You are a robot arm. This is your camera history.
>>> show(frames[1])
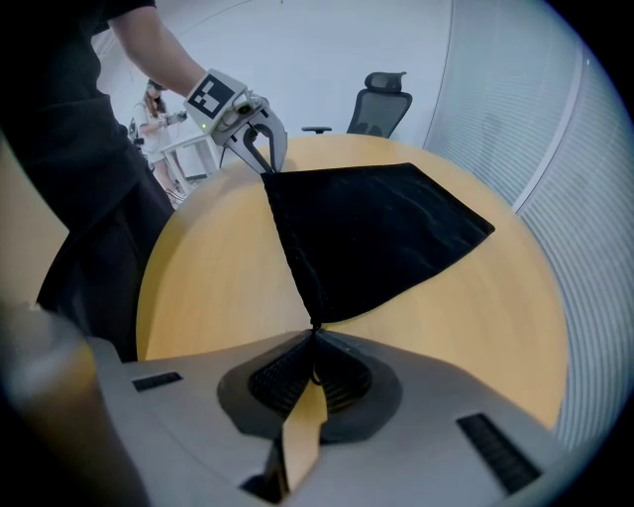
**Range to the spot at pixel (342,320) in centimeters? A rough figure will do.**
12 cm.

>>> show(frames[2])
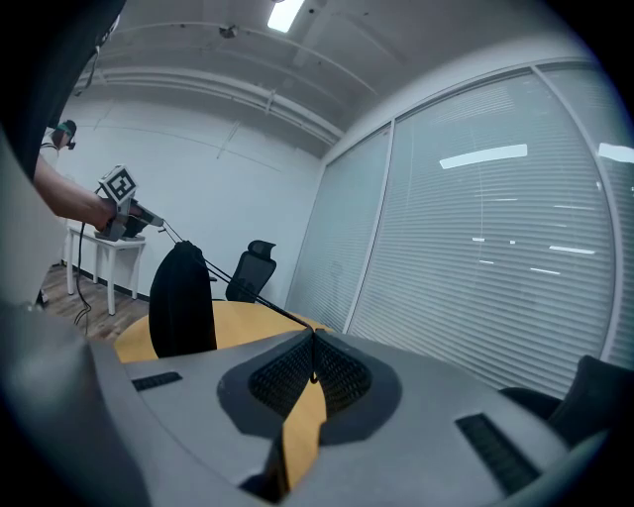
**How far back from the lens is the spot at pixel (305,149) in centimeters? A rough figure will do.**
182 cm.

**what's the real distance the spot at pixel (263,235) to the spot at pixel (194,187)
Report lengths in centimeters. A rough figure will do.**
98 cm.

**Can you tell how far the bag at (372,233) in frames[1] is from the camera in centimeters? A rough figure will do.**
17 cm.

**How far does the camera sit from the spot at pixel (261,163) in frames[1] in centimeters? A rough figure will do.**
22 cm.

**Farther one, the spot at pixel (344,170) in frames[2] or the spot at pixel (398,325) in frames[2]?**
The spot at pixel (344,170) in frames[2].

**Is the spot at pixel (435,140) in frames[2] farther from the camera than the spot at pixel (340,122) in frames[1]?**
No.

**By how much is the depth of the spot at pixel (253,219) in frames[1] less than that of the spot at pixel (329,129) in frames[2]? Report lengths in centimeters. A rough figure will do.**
127 cm.

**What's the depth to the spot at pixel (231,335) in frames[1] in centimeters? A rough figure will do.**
10 cm.

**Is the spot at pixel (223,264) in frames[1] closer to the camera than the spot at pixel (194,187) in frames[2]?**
Yes.

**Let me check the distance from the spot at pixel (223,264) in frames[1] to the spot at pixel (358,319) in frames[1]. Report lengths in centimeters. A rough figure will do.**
14 cm.

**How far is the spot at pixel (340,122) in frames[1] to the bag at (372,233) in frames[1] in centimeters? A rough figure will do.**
156 cm.

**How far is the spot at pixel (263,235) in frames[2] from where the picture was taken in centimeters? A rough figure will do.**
167 cm.

